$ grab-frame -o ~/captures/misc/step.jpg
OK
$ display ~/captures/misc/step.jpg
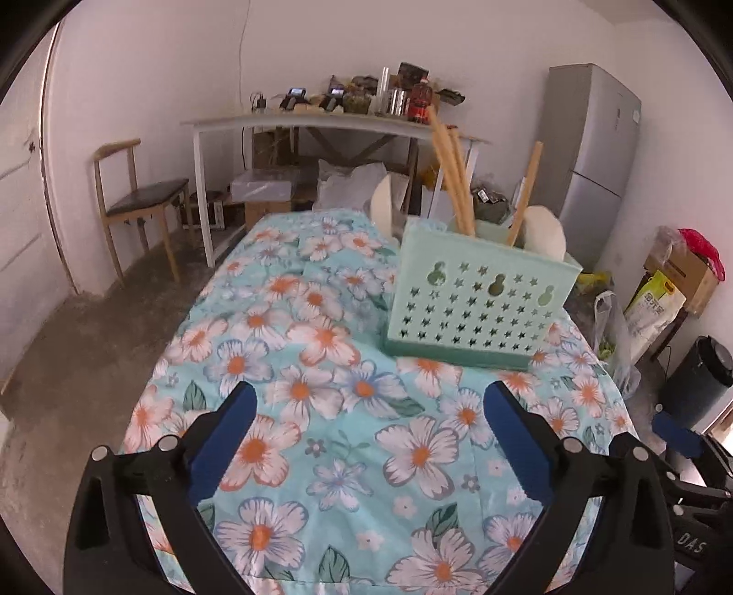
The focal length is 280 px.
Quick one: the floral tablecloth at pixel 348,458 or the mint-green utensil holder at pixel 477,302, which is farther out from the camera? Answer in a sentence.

Of the mint-green utensil holder at pixel 477,302 and the floral tablecloth at pixel 348,458, the one sitting further away is the mint-green utensil holder.

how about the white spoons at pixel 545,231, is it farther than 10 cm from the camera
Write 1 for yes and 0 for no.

1

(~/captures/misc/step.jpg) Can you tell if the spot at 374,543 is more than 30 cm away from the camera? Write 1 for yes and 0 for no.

0

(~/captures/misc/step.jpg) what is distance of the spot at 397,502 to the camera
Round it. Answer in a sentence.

The spot at 397,502 has a depth from the camera of 17 cm.

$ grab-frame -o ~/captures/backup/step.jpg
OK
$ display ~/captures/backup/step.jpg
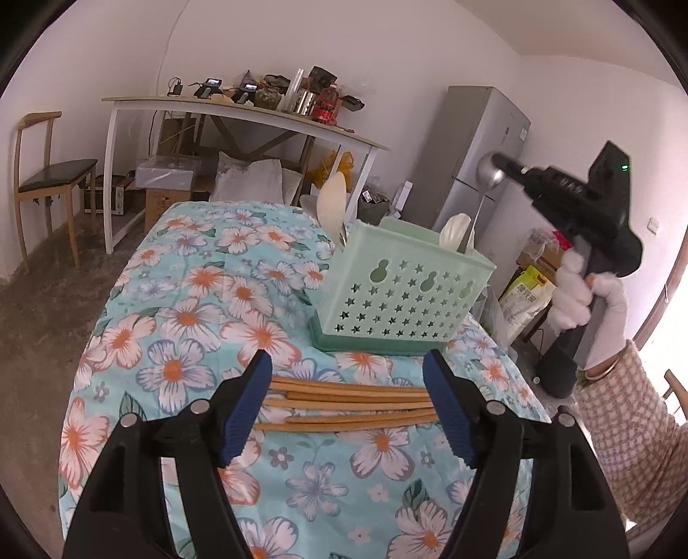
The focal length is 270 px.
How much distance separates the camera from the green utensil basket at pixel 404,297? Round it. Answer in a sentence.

From the viewpoint of this photo, the green utensil basket at pixel 404,297 is 27 cm away.

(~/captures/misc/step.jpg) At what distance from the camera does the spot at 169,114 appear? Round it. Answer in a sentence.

Relative to the camera, the spot at 169,114 sits at a depth of 106 cm.

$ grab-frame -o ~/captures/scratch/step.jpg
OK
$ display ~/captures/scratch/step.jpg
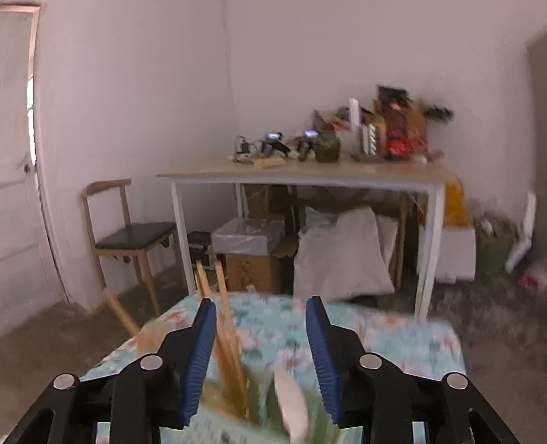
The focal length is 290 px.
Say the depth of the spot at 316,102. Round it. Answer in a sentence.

The distance between the lens and the spot at 316,102 is 206 cm.

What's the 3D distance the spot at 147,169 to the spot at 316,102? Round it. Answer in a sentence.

From the spot at 147,169 to the spot at 316,102 it is 130 cm.

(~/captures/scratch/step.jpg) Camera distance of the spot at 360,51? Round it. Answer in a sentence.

The z-distance from the camera to the spot at 360,51 is 181 cm.

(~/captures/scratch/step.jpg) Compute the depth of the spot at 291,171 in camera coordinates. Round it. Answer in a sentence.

Relative to the camera, the spot at 291,171 sits at a depth of 97 cm.

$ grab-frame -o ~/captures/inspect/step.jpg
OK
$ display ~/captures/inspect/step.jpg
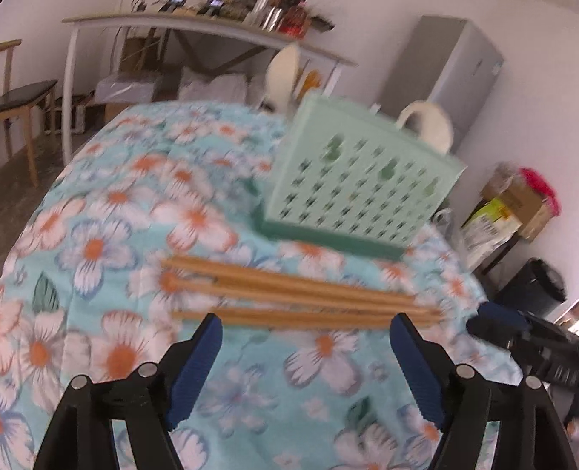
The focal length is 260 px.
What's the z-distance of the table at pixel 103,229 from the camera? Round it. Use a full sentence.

The distance between the camera and the table at pixel 103,229 comes out to 17 cm.

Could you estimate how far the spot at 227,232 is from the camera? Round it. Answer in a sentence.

The photo places the spot at 227,232 at a depth of 21 cm.

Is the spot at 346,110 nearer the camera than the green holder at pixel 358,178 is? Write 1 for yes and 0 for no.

1

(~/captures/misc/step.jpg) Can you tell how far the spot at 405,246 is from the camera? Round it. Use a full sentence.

The distance between the camera and the spot at 405,246 comes out to 23 cm.

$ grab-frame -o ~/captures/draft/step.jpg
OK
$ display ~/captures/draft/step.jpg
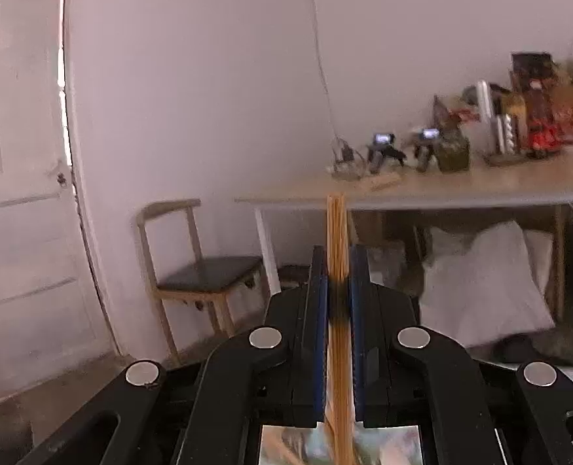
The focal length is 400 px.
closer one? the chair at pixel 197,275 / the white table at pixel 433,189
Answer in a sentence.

Of the chair at pixel 197,275 and the white table at pixel 433,189, the lower depth value goes to the white table.

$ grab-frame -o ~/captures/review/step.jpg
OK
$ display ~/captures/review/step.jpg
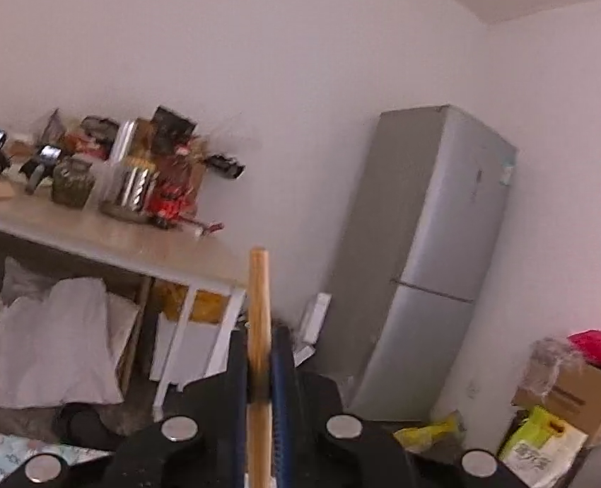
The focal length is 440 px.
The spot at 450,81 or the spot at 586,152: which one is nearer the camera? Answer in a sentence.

In this photo, of the spot at 450,81 and the spot at 586,152, the one closer to the camera is the spot at 586,152.

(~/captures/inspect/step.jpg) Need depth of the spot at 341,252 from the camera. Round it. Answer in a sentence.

From the lens, the spot at 341,252 is about 26 cm away.

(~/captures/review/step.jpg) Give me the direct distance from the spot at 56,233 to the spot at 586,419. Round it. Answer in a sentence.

The distance of the spot at 56,233 from the spot at 586,419 is about 181 cm.

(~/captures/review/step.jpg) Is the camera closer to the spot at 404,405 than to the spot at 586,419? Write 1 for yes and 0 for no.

0

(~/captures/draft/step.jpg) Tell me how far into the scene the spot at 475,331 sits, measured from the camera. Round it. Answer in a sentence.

From the lens, the spot at 475,331 is about 142 cm away.

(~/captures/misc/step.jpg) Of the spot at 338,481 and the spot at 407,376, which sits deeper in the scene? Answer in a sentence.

Of the spot at 338,481 and the spot at 407,376, the one sitting further away is the spot at 407,376.

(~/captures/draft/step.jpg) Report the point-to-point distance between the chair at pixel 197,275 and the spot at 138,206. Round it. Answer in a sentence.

Going straight from the chair at pixel 197,275 to the spot at 138,206 covers 41 cm.

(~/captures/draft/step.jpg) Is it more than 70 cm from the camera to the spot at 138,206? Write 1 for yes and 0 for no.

1

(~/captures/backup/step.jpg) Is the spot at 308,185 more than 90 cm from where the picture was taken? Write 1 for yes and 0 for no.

1

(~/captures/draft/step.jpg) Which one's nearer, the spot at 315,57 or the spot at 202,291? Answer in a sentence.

The spot at 315,57 and the spot at 202,291 differ in depth, and the closer of them is the spot at 202,291.

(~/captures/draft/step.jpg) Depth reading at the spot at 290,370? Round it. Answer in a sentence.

The spot at 290,370 lies at roughly 8 cm from the camera.

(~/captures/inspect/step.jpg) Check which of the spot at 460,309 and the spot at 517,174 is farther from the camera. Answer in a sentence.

Comparing the spot at 460,309 with the spot at 517,174, the object at greater depth is the spot at 517,174.

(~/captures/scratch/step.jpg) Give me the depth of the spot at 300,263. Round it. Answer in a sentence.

The camera sees the spot at 300,263 at a depth of 141 cm.

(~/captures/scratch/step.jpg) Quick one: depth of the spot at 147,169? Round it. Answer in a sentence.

Seen from the camera, the spot at 147,169 lies at a depth of 176 cm.

